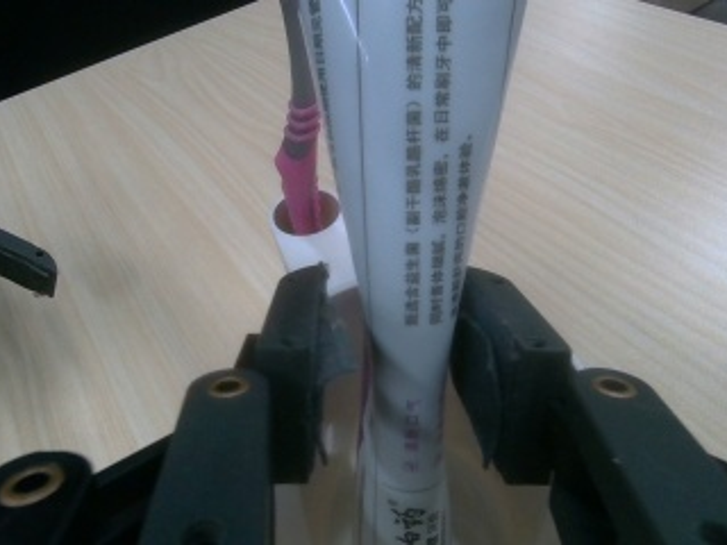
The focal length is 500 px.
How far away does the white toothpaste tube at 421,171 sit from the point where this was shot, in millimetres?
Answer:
approximately 64 mm
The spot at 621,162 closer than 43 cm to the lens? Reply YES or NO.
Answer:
YES
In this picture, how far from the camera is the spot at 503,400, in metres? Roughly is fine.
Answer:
approximately 0.07 m
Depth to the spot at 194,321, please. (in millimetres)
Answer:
approximately 244 mm
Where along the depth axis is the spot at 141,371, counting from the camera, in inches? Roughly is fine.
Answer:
approximately 9 in
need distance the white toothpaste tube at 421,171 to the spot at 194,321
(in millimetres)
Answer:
approximately 206 mm
